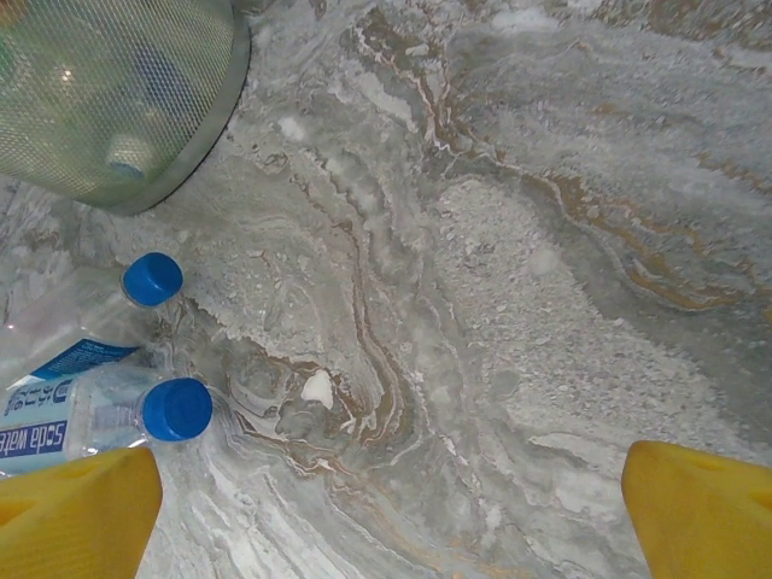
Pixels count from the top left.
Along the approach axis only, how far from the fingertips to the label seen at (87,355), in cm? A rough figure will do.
19 centimetres
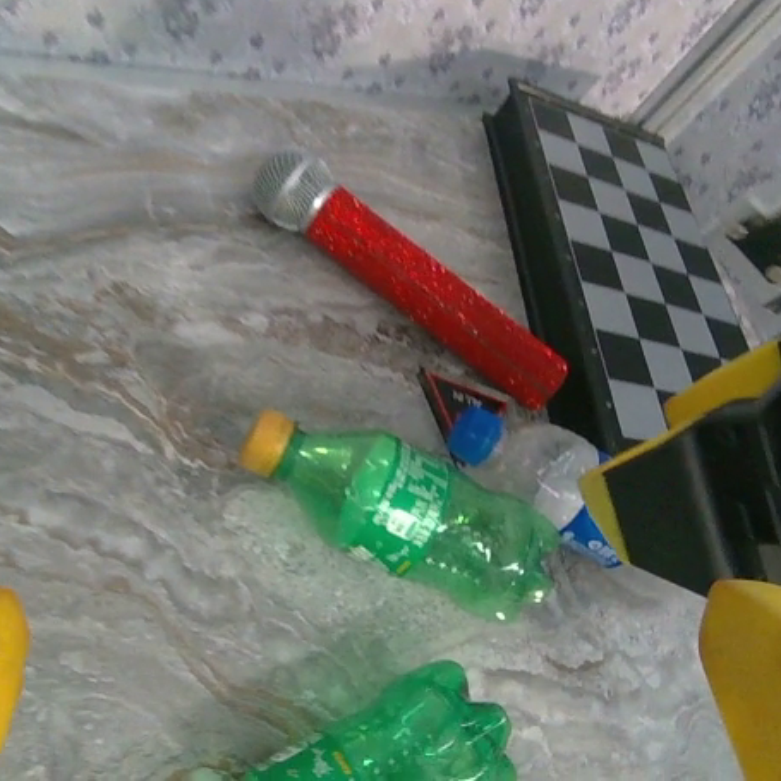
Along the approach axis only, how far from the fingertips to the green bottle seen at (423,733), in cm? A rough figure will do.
10 centimetres
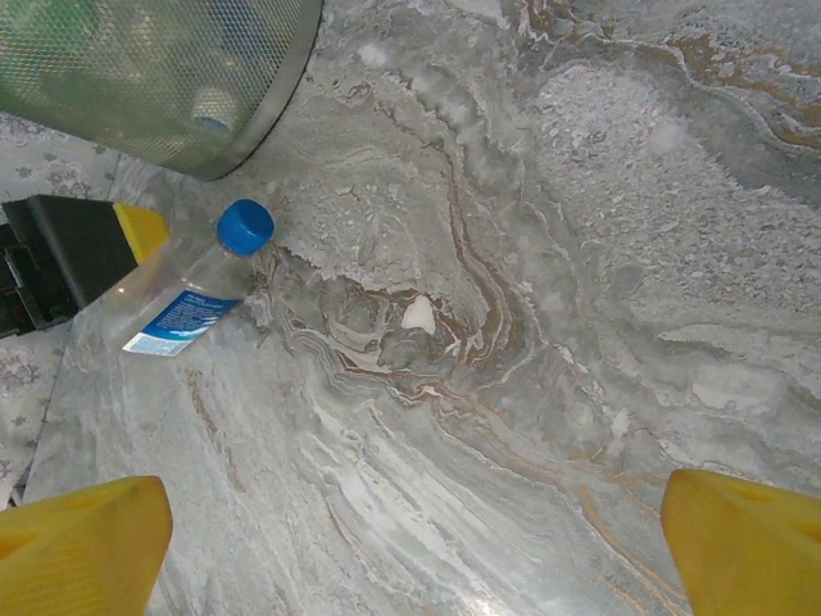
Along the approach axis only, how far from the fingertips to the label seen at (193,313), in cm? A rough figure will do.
23 centimetres
